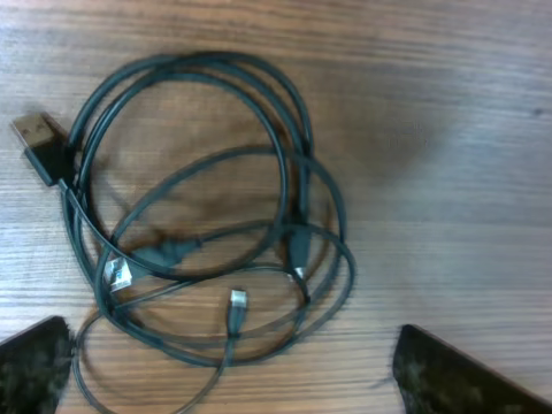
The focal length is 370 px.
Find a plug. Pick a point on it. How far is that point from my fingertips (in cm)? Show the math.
Where the fingertips would meet: pixel (233, 340), depth ~ 9.5 cm
Plug: pixel (41, 133), depth ~ 15.4 cm
Ahead = object depth - fingertip depth = 15.4 - 9.5 = 5.9 cm
Right of the fingertips ~ -8.0 cm
Down from the fingertips ~ -6.5 cm
Total distance = sqrt(ahead**2 + right**2 + down**2) = sqrt(5.9**2 + (-8.0)**2 + (-6.5)**2) = 11.9 cm
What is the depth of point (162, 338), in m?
0.214
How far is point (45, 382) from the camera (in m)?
0.083
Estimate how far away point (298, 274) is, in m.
0.206
